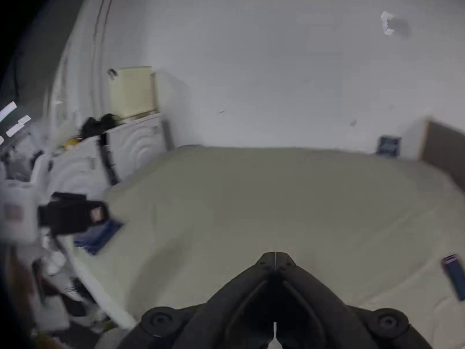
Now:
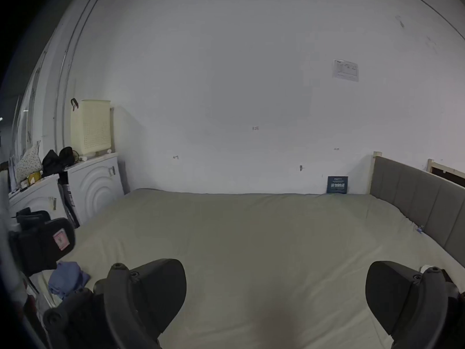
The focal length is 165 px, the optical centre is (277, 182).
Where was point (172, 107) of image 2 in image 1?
[217, 63]
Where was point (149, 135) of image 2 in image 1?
[193, 92]
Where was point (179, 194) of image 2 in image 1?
[225, 147]
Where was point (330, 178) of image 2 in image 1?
[382, 138]
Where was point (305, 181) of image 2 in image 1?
[356, 138]
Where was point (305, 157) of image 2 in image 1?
[356, 113]
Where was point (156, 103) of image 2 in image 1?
[199, 61]
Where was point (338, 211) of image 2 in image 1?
[390, 170]
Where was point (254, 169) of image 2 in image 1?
[304, 123]
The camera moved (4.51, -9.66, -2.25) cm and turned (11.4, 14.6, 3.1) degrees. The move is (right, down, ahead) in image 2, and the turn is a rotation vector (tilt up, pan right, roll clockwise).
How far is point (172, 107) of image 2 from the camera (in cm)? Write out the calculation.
In image 1: (217, 63)
Lens distortion: too large to triangulate
Depth by eye: about 100.0 cm
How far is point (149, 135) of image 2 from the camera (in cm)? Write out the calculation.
In image 1: (193, 92)
Lens distortion: too large to triangulate
Depth by eye: about 104.3 cm
